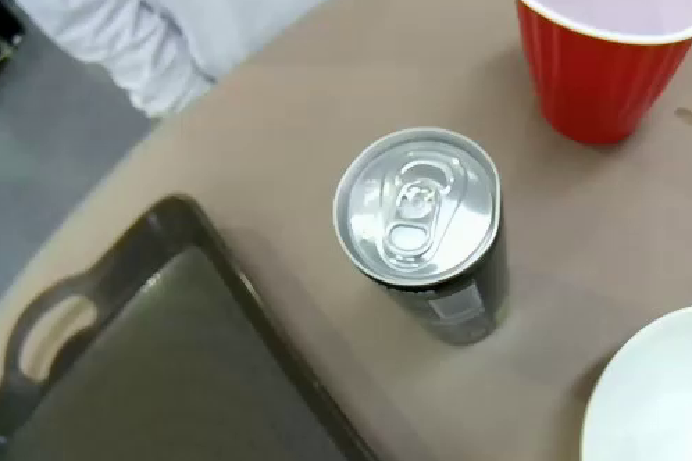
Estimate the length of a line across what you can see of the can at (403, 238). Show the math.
Real size ≈ 4.7 cm
Endpoints: (341, 243), (502, 231)
Size in pixels = sqrt((502 - 341)^2 + (243 - 231)^2) = 161 px
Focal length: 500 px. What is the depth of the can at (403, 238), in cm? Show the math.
Distance from the camera = focal length * real size / size in pixels = 500 * 4.7 / 161 = 14.6 cm
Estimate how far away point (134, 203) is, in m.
0.30
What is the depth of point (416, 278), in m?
0.14
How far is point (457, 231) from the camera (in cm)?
14.1
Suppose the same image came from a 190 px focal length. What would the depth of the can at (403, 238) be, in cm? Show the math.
Distance from the camera = focal length * real size / size in pixels = 190 * 4.7 / 161 = 5.5 cm
